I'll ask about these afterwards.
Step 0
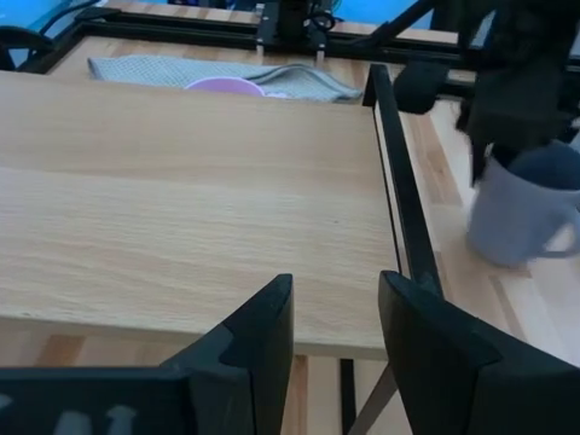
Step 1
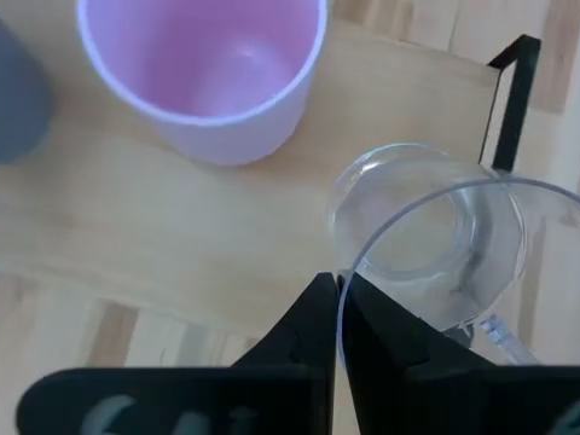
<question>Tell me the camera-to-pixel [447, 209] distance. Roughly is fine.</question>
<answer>It's roughly 179 millimetres from the lens.</answer>
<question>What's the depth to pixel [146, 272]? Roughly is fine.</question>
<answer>Around 222 millimetres.</answer>
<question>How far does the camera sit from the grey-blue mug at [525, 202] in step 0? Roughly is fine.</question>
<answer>Maybe 337 millimetres.</answer>
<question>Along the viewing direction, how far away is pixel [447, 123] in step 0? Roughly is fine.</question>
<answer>The camera is 581 millimetres from pixel [447, 123] in step 0.</answer>
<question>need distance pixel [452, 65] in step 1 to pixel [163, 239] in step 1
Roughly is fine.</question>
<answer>Somewhere around 205 millimetres.</answer>
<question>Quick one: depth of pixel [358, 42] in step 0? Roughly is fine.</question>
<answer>Approximately 706 millimetres.</answer>
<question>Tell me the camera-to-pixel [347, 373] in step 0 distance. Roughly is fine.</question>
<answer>Close to 301 millimetres.</answer>
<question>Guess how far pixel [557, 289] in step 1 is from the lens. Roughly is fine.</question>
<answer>About 370 millimetres from the camera.</answer>
